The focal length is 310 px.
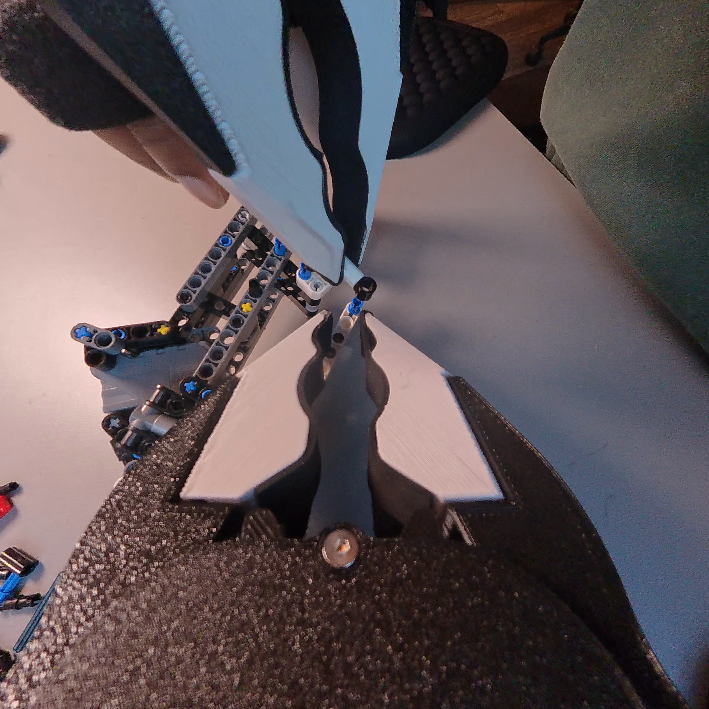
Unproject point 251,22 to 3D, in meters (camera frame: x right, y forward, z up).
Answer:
(-0.020, 0.059, 0.064)

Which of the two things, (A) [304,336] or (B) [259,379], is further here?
(A) [304,336]

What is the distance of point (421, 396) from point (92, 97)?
0.10 metres

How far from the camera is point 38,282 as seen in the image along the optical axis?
0.23 meters

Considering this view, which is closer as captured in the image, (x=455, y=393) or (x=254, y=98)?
(x=254, y=98)

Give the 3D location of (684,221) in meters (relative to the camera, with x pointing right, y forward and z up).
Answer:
(0.150, 0.144, 0.061)

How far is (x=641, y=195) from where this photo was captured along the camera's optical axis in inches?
6.26

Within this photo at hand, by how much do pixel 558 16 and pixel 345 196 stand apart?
250.2 centimetres

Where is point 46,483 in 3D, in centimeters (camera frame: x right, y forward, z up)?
(-16.9, 17.2, -7.1)

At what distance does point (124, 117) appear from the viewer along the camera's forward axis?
0.234ft

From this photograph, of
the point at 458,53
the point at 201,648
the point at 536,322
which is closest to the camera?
the point at 201,648

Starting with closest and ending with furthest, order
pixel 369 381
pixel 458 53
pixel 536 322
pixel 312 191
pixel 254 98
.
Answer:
pixel 254 98
pixel 312 191
pixel 369 381
pixel 536 322
pixel 458 53

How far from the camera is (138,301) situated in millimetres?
218

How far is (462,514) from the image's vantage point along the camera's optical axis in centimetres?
6.2

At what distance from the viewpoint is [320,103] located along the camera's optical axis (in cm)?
9.2

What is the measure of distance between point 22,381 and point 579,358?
1.111ft

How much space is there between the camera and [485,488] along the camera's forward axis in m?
0.07

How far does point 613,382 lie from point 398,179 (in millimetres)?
198

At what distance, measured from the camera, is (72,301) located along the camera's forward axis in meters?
0.22

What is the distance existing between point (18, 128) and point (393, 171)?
40.3 cm

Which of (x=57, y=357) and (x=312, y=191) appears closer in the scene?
(x=312, y=191)

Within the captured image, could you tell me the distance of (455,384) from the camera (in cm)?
9.4

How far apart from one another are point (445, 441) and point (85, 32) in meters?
0.10
